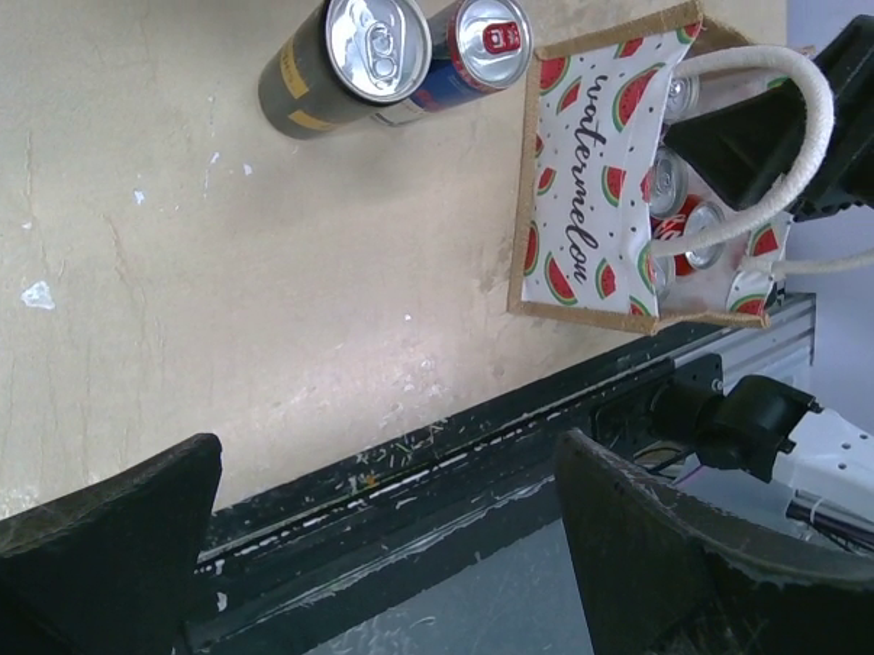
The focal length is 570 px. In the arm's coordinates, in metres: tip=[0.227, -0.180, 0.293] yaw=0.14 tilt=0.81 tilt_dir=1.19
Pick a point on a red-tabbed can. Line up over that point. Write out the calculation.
Red-tabbed can: at (697, 213)
Spot straight below the gripper: (213, 331)
Offset right in the picture ~ 0.341 m
Offset up in the picture ~ 0.087 m
Picture right, in the arm's axes = (cos(yaw), sin(yaw)) = (cos(0.14), sin(0.14)) = (0.990, 0.140)
Picture up, in the arm's axes = (-sin(yaw), cos(yaw)) = (-0.140, 0.990)
Move = offset right * picture right + offset up * picture up = 0.341 * (0.990, 0.140) + 0.087 * (-0.140, 0.990) = (0.325, 0.134) m
New position = tip + move = (0.227, -0.180) + (0.325, 0.134) = (0.552, -0.046) m
Distance to move = sqrt(0.325**2 + 0.134**2) = 0.352 m
Already lined up (within 0.02 m)? 0.352 >= 0.02, so no
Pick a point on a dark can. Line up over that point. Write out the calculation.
Dark can: at (357, 58)
Spot straight below the gripper: (213, 331)
Offset right in the picture ~ 0.046 m
Offset up in the picture ~ 0.141 m
Picture right, in the arm's axes = (cos(yaw), sin(yaw)) = (cos(0.14), sin(0.14)) = (0.990, 0.140)
Picture up, in the arm's axes = (-sin(yaw), cos(yaw)) = (-0.140, 0.990)
Move = offset right * picture right + offset up * picture up = 0.046 * (0.990, 0.140) + 0.141 * (-0.140, 0.990) = (0.026, 0.146) m
New position = tip + move = (0.227, -0.180) + (0.026, 0.146) = (0.253, -0.034) m
Distance to move = sqrt(0.026**2 + 0.146**2) = 0.148 m
Already lined up (within 0.02 m)? 0.148 >= 0.02, so no
